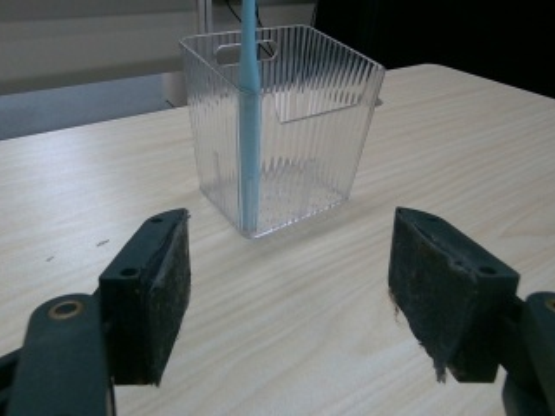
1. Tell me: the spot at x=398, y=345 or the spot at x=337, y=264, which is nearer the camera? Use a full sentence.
Of the spot at x=337, y=264 and the spot at x=398, y=345, the one nearer the lens is the spot at x=398, y=345.
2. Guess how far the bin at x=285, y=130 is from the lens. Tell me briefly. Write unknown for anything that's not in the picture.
The bin at x=285, y=130 is at a depth of 0.22 m.
